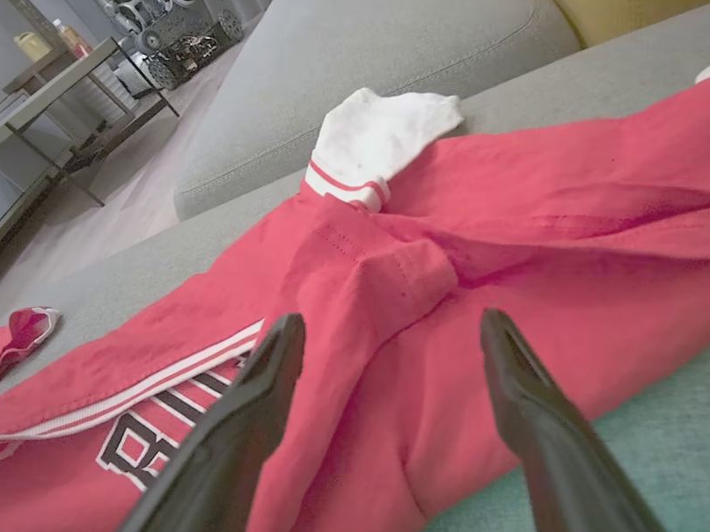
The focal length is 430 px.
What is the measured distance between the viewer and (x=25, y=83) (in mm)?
2520

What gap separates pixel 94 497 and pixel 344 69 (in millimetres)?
496

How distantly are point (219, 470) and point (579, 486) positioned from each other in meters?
0.06

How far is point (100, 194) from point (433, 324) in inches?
94.67

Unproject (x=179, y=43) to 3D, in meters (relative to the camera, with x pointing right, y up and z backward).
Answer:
(-1.141, 1.446, -2.964)

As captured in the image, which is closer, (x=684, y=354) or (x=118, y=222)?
(x=684, y=354)

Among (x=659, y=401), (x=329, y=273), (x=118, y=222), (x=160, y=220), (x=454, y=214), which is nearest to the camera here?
(x=659, y=401)

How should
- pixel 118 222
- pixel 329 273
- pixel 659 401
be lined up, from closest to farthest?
pixel 659 401 → pixel 329 273 → pixel 118 222

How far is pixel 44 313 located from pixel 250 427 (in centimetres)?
40.3

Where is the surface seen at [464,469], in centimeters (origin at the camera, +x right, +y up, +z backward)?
(3.3, -6.3, -12.8)

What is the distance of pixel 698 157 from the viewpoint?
0.455 ft

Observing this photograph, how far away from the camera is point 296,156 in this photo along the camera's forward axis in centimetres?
54.3

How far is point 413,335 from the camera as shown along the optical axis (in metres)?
0.16

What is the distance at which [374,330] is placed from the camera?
0.15 m

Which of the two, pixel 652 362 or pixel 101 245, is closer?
pixel 652 362

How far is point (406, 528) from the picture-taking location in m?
0.13

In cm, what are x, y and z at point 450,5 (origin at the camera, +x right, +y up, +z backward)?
(11.1, 30.4, -51.3)

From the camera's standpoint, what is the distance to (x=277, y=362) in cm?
9.2

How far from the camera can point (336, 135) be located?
29.7cm

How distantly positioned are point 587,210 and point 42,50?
3.37 metres

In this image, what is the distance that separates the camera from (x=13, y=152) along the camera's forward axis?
232.6 centimetres

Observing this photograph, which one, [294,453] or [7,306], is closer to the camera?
[294,453]
